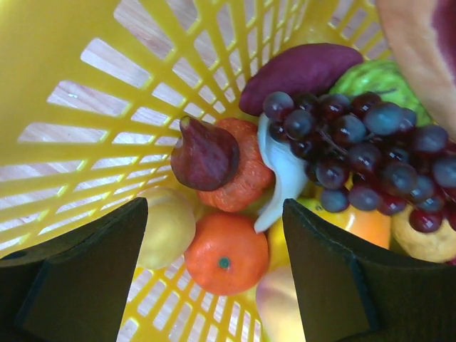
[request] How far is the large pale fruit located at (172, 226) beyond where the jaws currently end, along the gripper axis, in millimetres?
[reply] 24 mm
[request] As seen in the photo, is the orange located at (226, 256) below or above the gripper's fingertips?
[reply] below
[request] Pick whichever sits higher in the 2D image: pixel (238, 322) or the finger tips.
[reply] the finger tips
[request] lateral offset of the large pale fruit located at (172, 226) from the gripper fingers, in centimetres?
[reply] left: 3.6 cm
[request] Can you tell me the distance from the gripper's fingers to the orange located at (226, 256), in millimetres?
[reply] 104 mm
